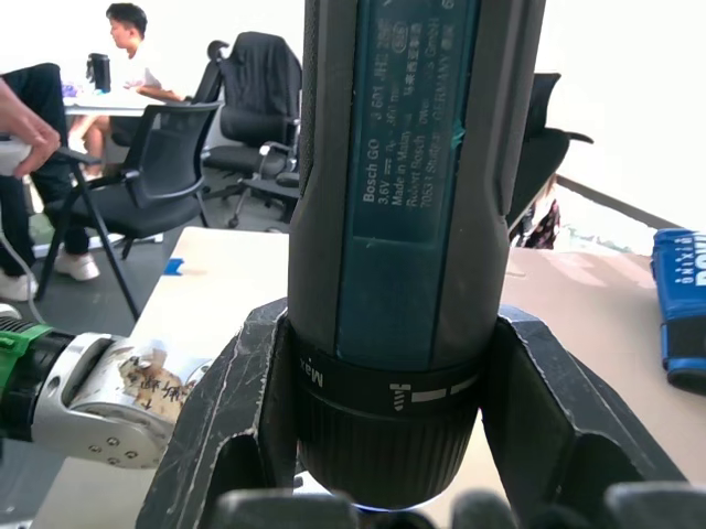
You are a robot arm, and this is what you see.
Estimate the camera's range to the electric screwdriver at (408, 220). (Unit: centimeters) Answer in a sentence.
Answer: From the lens, the electric screwdriver at (408, 220) is about 6.2 cm away.
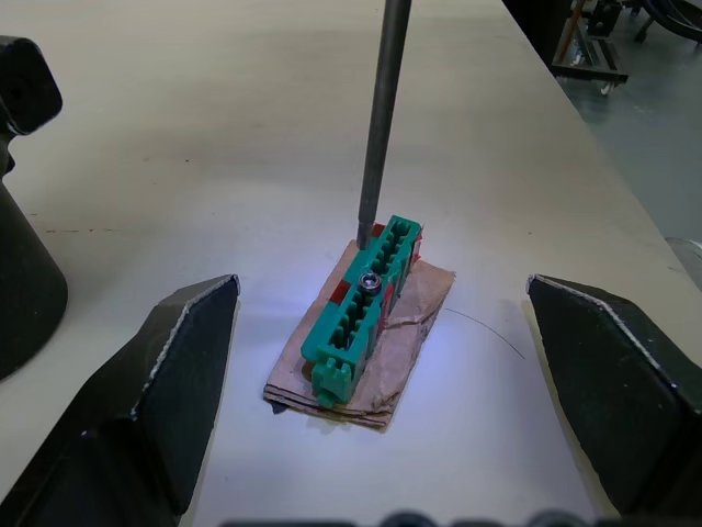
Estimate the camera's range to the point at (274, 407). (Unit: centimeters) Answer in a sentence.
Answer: From the lens, the point at (274, 407) is about 9.2 cm away.
